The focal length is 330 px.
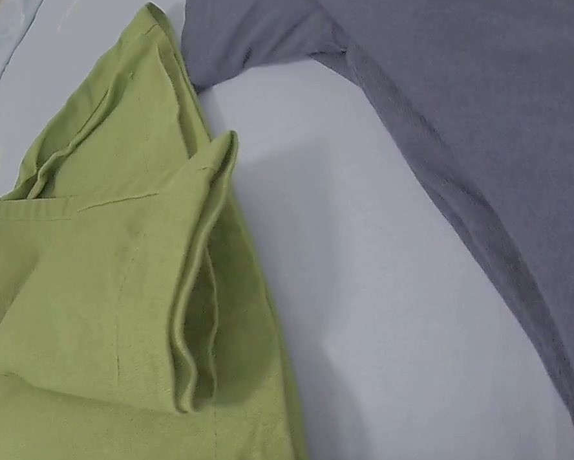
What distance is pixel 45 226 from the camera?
0.555ft

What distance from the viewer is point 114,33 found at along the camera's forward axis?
0.217m

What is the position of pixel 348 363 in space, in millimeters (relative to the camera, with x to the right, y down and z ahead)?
(16, 31, 79)

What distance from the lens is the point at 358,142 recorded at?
97 millimetres

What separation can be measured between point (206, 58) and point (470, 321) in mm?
129

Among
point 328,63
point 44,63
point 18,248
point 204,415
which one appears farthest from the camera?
point 44,63

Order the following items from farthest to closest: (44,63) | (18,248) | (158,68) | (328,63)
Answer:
(44,63)
(18,248)
(158,68)
(328,63)

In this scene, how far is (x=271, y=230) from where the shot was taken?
102mm

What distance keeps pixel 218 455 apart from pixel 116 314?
0.053 metres

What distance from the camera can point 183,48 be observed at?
0.484ft

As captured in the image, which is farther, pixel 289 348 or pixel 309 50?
pixel 309 50

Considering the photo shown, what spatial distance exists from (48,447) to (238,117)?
0.523 ft

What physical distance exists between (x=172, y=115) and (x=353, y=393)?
0.390 ft

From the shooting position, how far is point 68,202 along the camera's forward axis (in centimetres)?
16.4

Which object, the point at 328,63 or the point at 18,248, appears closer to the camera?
the point at 328,63

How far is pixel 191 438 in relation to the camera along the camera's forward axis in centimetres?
8.4

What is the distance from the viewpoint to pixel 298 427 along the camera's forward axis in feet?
0.254

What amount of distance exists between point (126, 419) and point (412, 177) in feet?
0.382

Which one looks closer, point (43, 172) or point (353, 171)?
point (353, 171)

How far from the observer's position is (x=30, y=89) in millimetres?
320

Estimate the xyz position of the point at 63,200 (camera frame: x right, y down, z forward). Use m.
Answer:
(-0.125, -0.024, 0.168)

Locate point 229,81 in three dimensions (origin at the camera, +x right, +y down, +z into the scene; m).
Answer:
(-0.019, -0.059, 0.133)

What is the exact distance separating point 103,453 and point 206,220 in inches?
3.67
